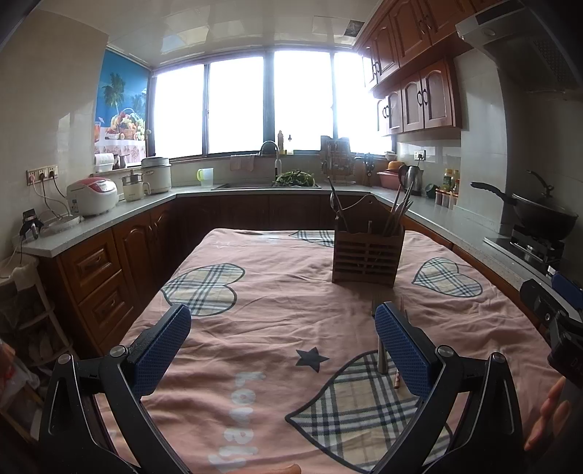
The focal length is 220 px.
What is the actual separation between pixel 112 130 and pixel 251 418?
224.5 centimetres

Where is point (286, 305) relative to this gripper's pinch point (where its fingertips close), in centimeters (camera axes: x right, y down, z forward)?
(1.0, 8.4, 26.5)

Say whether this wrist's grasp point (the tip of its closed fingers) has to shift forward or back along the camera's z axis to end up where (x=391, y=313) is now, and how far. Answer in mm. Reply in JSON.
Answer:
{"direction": "back", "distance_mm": 35}

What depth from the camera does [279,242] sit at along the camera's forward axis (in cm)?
69.4

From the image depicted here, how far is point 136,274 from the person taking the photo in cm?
109.3

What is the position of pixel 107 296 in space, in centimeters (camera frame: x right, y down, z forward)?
(-84.0, 27.6, 82.7)

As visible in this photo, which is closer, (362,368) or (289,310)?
(362,368)

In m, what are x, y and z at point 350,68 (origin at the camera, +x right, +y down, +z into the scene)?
(0.743, -1.814, 1.790)

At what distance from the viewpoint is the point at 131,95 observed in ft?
5.069

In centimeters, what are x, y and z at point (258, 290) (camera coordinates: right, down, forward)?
(-4.4, 10.2, 43.8)

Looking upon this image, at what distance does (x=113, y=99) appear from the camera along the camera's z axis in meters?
1.305

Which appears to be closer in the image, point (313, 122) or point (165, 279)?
point (165, 279)

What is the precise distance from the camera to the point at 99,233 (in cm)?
78.9

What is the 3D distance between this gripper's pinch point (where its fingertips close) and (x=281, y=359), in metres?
0.192

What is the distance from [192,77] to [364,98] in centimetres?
185.0

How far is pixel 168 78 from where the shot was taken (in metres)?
1.842

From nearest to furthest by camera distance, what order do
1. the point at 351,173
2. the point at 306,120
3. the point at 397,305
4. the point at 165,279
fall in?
1. the point at 397,305
2. the point at 165,279
3. the point at 351,173
4. the point at 306,120

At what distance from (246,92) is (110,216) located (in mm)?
1796

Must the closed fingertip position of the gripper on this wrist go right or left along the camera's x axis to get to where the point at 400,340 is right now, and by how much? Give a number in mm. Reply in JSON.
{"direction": "right", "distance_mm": 52}

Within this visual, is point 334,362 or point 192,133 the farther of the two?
point 192,133

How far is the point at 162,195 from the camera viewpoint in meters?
1.469

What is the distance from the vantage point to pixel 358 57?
5.496 ft

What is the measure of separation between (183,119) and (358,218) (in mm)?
2340

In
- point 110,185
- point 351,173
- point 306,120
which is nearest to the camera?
point 110,185

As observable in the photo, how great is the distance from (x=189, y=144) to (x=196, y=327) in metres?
2.298

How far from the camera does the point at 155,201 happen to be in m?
1.279

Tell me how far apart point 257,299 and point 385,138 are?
2.270 meters
